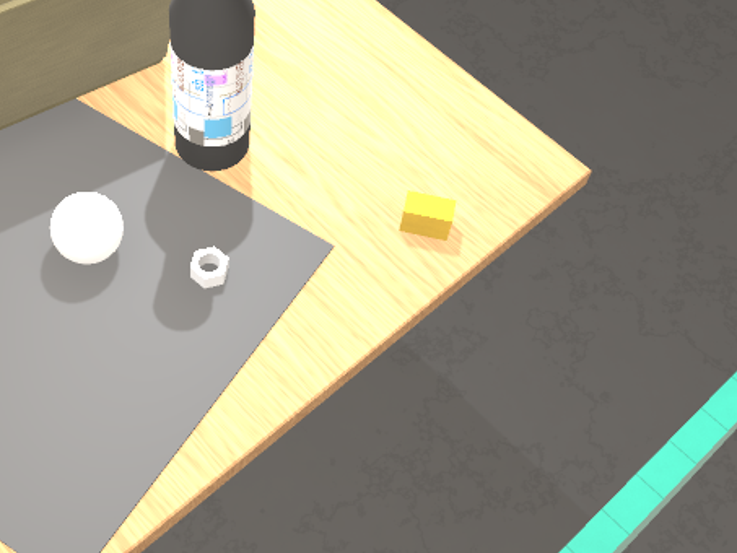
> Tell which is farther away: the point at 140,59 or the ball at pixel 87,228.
the point at 140,59
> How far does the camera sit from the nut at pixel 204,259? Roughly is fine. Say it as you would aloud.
one hundred six centimetres
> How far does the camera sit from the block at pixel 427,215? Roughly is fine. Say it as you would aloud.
one hundred nine centimetres
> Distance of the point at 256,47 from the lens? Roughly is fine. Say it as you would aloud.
one hundred twenty-two centimetres
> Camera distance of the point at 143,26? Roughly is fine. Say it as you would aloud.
one hundred nine centimetres
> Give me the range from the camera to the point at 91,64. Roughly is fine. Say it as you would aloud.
one hundred ten centimetres
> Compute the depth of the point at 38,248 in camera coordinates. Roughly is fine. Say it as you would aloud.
one hundred five centimetres
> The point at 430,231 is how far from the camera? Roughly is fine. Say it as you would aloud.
one hundred eleven centimetres
